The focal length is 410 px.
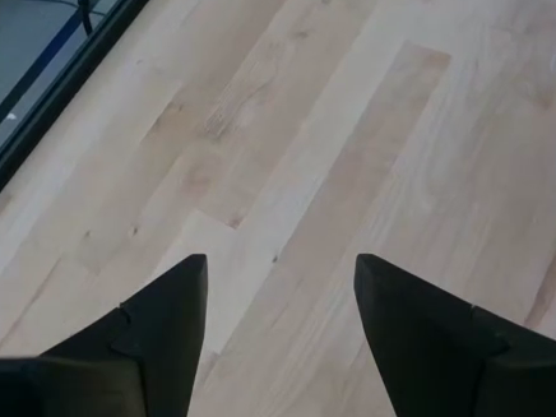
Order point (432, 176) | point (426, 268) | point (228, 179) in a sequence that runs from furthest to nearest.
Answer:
point (228, 179) → point (432, 176) → point (426, 268)

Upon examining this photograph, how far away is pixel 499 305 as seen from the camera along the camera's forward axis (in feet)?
1.08

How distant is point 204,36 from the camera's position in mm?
457

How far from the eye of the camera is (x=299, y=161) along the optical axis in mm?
390

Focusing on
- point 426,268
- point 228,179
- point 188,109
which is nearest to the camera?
point 426,268

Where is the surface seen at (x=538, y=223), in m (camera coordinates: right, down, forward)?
(0.208, 0.012, 0.345)

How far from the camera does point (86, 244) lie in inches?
15.35

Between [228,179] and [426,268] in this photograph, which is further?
[228,179]

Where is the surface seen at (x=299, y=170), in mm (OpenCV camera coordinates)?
(19, -36, 387)

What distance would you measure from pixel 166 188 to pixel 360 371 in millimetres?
238

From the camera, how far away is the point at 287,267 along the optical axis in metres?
0.36

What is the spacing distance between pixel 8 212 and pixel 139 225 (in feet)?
0.51

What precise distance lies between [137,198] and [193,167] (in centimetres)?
6.3

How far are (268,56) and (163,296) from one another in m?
0.40

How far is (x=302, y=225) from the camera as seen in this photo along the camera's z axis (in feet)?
1.21

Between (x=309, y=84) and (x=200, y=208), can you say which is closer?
(x=200, y=208)

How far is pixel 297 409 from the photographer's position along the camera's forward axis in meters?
0.32

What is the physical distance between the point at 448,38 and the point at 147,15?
335mm

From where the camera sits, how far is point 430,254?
347 mm

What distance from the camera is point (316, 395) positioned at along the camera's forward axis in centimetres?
32.2

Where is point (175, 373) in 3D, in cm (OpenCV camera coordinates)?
(-1.9, 3.0, 7.4)

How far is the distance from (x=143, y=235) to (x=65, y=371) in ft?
1.20

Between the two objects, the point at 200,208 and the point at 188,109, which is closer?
the point at 200,208
